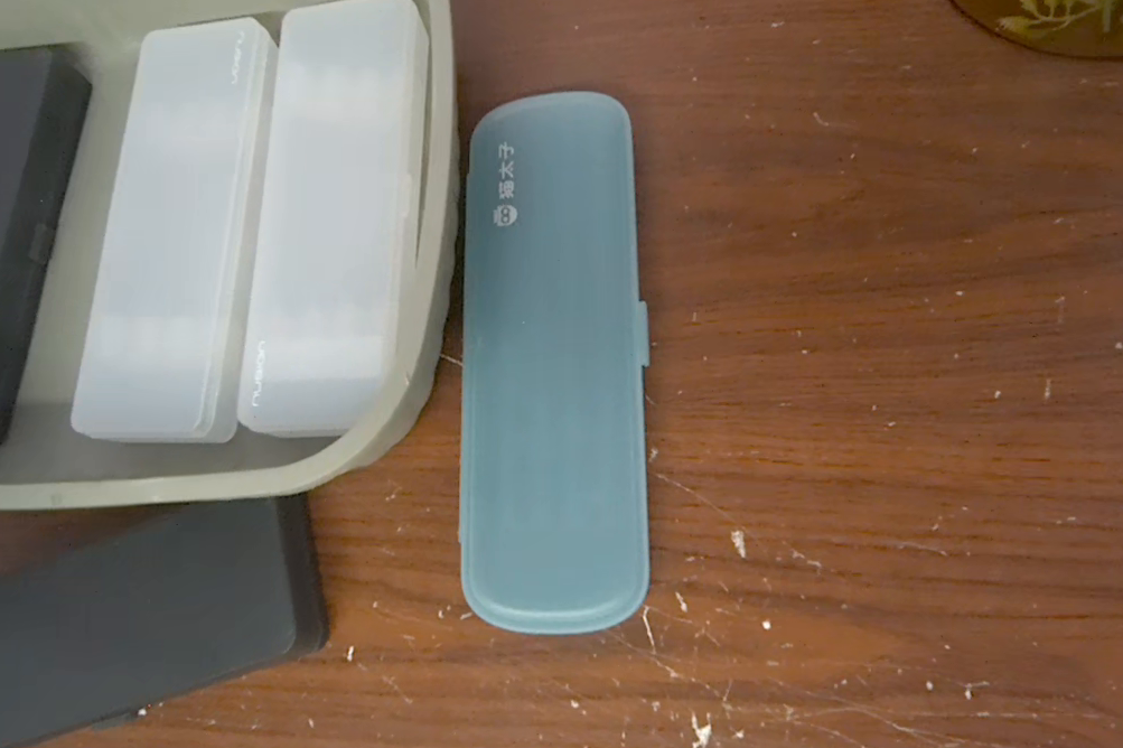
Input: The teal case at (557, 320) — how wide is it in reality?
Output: about 76 millimetres
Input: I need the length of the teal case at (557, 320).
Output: about 218 millimetres
